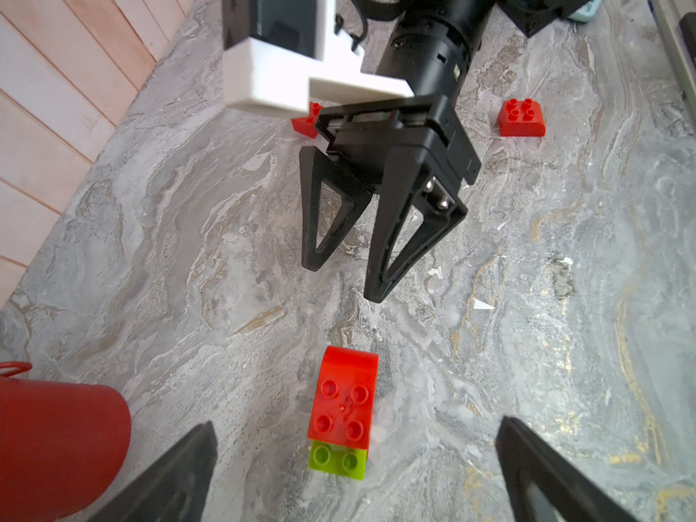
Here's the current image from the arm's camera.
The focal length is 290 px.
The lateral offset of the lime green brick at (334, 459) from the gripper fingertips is 1.2 cm left.
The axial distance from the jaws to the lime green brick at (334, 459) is 3.5 cm.
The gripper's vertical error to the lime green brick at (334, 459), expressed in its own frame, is 7.0 cm down.
